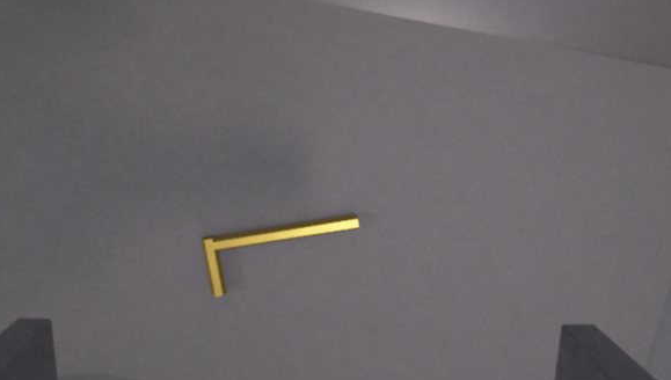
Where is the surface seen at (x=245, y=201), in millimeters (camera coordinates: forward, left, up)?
(268, 38, -5)

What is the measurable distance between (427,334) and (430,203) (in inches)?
2.34

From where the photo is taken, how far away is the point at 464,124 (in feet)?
0.89

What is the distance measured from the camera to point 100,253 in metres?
0.27

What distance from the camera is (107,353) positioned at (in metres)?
0.28

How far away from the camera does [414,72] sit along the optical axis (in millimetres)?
264

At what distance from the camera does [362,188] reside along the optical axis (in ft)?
0.89

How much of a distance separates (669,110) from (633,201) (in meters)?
0.04

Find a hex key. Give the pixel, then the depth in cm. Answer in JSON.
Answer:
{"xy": [265, 238], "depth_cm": 26.7}

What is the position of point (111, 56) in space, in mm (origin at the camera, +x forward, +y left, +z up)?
(253, 88, 52)

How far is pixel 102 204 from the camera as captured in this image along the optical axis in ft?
0.86

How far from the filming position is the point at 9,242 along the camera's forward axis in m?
0.26

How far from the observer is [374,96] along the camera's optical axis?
0.27m
